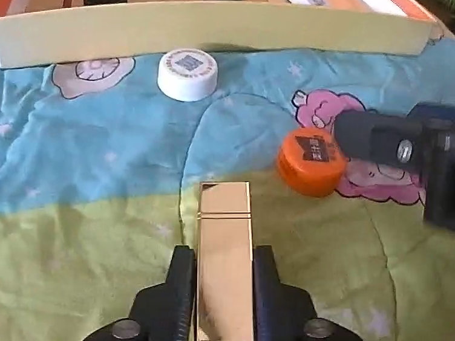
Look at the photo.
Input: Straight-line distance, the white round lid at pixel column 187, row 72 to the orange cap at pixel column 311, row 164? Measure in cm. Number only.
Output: 7.5
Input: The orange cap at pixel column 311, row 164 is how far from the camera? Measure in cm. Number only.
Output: 15.2
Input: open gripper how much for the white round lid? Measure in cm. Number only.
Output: 2.9
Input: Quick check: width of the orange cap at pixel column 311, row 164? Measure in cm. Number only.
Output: 2.9
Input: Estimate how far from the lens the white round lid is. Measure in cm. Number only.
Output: 17.8
